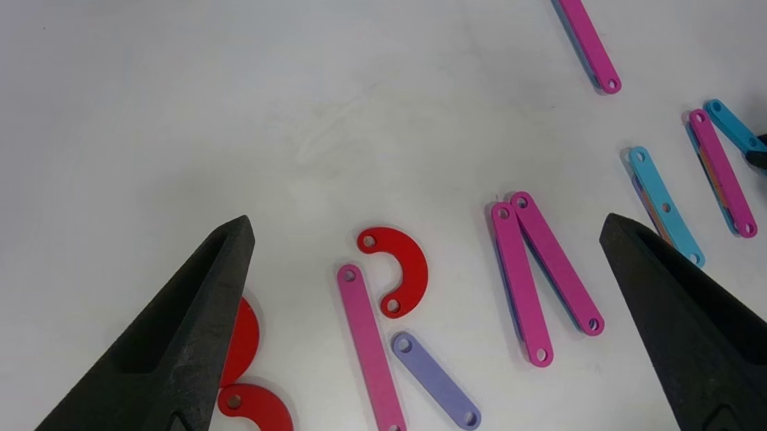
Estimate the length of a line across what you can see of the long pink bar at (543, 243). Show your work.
Real span ≈ 12.9 cm
Edges: (515, 194), (597, 334)
Span in the image = √((597 − 515)² + (334 − 194)²) = 162 px
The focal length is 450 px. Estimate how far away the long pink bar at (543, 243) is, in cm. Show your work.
Depth = focal length × real span / span in the image = 450 × 12.9 / 162 = 35.8 cm
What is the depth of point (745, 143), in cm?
43.2
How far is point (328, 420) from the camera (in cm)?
30.6
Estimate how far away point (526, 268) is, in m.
0.349
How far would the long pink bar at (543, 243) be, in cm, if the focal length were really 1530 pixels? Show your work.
Depth = focal length × real span / span in the image = 1530 × 12.9 / 162 = 121.8 cm
